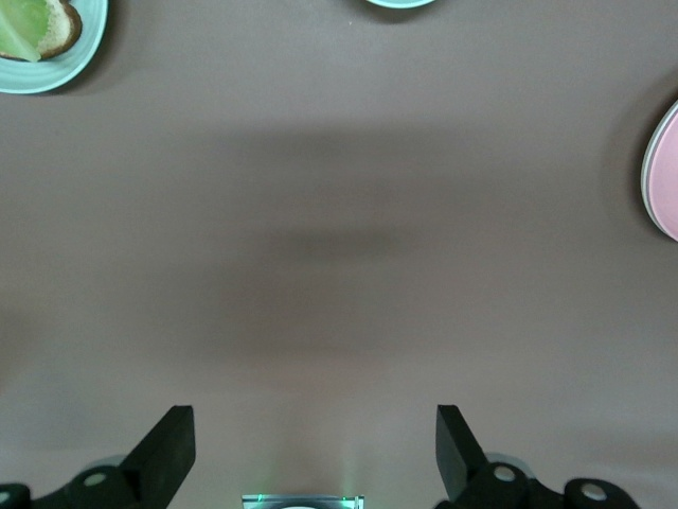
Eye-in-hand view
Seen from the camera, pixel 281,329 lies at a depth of 509 millimeters.
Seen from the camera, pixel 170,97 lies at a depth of 397 millimeters.
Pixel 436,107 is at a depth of 404 millimeters.
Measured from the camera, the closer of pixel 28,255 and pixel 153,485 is pixel 153,485.
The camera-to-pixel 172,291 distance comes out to 487 millimeters.
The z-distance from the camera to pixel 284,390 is 553 millimeters.
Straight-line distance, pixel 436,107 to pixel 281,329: 309 millimeters.
